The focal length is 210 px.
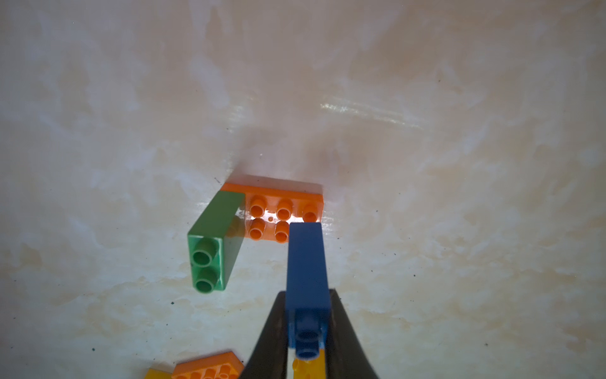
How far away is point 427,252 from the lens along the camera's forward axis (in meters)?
0.163

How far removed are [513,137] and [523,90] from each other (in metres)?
0.026

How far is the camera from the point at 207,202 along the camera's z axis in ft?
0.471

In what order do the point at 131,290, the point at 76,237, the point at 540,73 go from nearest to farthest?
the point at 540,73 → the point at 76,237 → the point at 131,290

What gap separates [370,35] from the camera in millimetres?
108

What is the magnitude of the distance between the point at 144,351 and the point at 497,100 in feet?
1.117

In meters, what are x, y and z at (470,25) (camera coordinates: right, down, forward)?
(0.084, -0.074, 0.107)

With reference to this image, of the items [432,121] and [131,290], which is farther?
[131,290]

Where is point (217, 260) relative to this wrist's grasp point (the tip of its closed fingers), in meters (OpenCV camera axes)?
(-0.040, -0.018, 0.001)

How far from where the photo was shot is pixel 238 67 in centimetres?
11.3

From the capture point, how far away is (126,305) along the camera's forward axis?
180mm

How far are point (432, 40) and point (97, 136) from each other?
0.194 meters

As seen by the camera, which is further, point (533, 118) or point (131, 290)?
point (131, 290)

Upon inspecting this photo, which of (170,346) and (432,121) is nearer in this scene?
(432,121)

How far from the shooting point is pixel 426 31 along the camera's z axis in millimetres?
108

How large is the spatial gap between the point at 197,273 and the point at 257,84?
9.4 centimetres

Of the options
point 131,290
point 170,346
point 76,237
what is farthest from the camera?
point 170,346

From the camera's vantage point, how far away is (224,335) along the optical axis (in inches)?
7.78

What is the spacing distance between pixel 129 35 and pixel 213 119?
0.172 ft

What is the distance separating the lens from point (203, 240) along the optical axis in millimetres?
93

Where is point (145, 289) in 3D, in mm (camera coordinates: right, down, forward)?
(-130, 81, 173)

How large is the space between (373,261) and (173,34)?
18.5 cm

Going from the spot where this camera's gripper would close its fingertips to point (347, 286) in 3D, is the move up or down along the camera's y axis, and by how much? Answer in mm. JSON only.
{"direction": "down", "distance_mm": 30}

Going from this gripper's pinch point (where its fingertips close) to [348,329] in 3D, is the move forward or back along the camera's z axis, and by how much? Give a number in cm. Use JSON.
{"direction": "back", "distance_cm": 2.3}

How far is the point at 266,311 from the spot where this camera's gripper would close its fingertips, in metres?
0.112

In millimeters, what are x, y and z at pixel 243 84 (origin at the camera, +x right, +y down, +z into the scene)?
(-33, -50, 116)

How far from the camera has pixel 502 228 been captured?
0.512 ft
